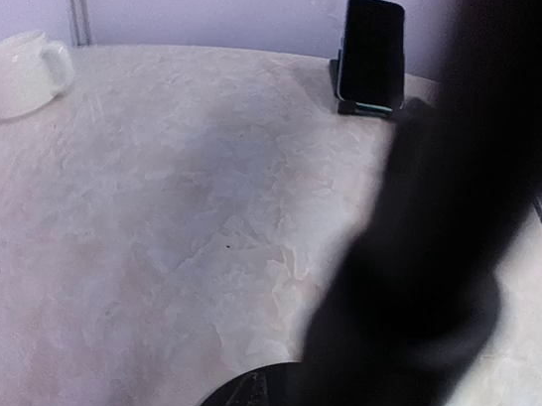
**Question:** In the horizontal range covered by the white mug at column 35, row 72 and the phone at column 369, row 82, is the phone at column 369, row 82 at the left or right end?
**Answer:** Right.

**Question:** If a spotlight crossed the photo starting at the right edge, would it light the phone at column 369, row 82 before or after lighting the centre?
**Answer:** Before.

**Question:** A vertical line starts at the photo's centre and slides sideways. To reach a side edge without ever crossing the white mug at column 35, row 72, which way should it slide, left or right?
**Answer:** Right.

